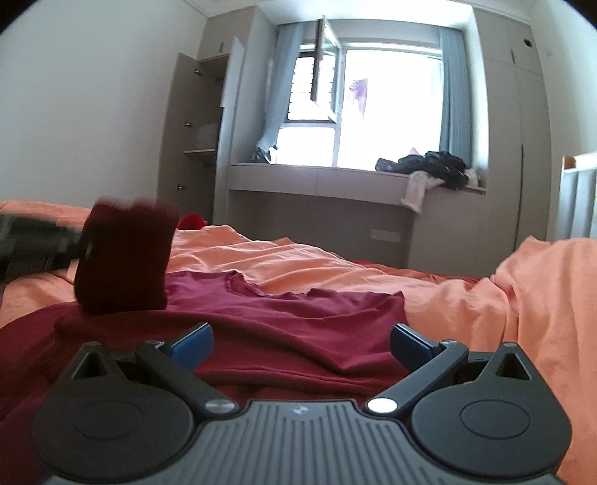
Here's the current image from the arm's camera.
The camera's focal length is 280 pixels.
| farther one between the surface at (509, 186) and the surface at (250, 71) | The surface at (250, 71). |
| depth reading for the surface at (286, 23) | 206 centimetres. |
| distance from camera to the surface at (433, 77) | 216 centimetres. |
| the surface at (249, 125) vs the surface at (300, 349) farther | The surface at (249, 125). |
| the surface at (269, 48) observed depth | 211 centimetres. |
